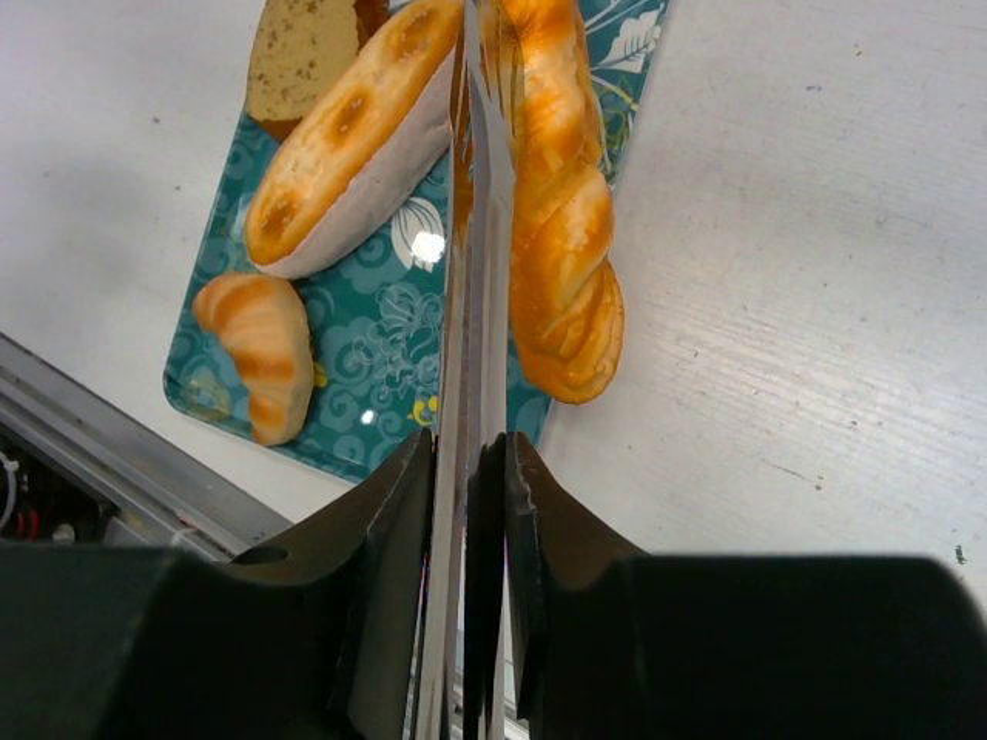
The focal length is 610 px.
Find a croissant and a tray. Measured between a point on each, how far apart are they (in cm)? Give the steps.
Croissant: pixel (255, 312), depth ≈ 34.0 cm
Tray: pixel (375, 304), depth ≈ 37.4 cm
Difference in the image plane ≈ 6.2 cm
Depth difference = 37.4 − 34.0 = 3.4 cm
Straight-line distance = √(difference in the image plane² + depth difference²) = √(6.2² + 3.4²) = 7.1 cm
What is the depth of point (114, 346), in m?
0.450
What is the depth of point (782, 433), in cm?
29.5
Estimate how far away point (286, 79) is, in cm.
38.5
